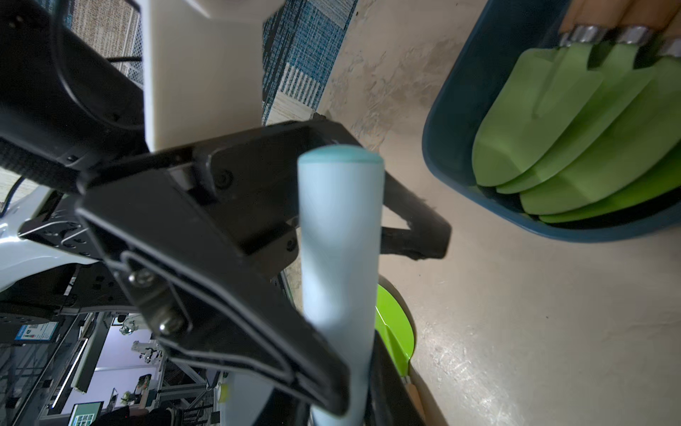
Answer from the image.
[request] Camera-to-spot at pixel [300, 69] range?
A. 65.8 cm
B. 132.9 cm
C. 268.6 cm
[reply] A
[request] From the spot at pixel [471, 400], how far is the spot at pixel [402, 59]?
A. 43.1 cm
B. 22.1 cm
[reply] A
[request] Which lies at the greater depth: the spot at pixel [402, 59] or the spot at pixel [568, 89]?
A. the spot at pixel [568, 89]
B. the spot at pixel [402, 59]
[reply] B
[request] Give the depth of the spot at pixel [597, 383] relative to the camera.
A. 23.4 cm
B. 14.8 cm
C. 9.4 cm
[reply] B
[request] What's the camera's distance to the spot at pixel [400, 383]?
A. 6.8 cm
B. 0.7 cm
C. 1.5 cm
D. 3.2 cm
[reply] A
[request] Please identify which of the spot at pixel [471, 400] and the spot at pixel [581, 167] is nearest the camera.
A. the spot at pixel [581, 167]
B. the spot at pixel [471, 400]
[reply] A
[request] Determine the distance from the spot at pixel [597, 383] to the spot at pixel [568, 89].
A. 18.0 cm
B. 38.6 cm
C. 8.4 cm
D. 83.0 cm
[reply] A
